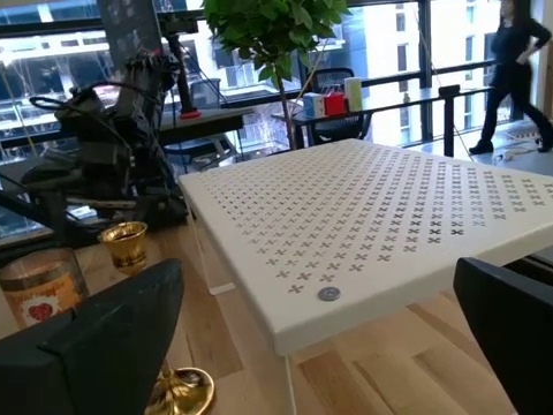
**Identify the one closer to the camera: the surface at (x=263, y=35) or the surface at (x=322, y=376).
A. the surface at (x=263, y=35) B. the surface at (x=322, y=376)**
B. the surface at (x=322, y=376)

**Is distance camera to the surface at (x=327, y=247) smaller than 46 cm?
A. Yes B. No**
A. Yes

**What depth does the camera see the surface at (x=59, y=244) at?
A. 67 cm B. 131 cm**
A. 67 cm

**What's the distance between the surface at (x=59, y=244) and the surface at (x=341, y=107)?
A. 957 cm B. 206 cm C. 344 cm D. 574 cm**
B. 206 cm

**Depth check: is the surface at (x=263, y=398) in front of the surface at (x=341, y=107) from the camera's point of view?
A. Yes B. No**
A. Yes

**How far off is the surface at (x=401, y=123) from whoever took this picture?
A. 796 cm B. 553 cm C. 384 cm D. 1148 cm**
C. 384 cm

